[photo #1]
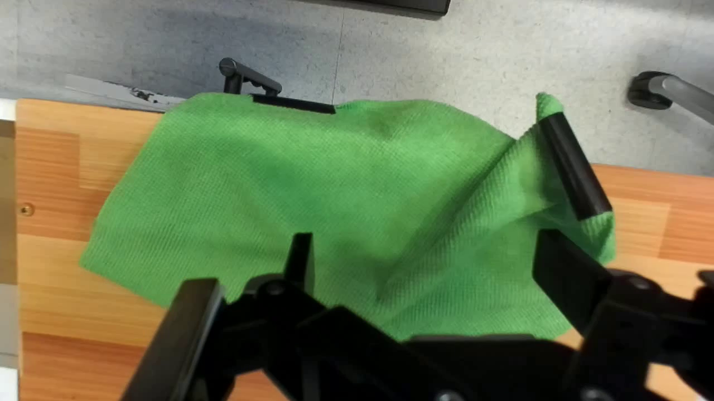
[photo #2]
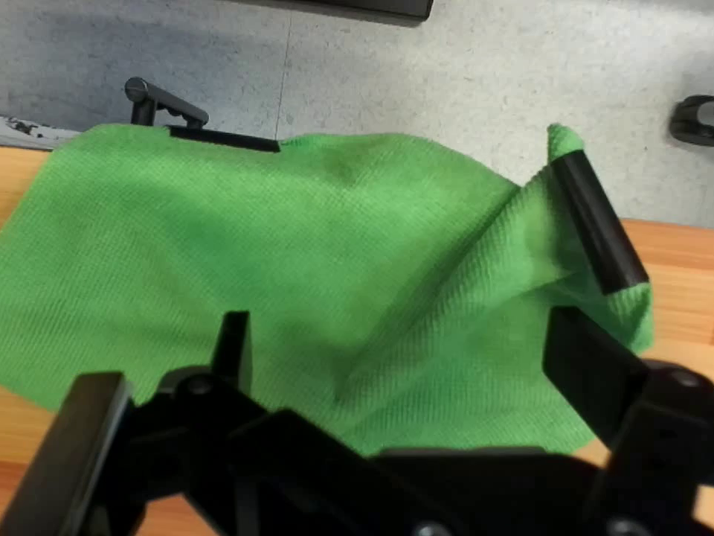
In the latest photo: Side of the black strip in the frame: right.
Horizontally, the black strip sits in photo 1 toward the right.
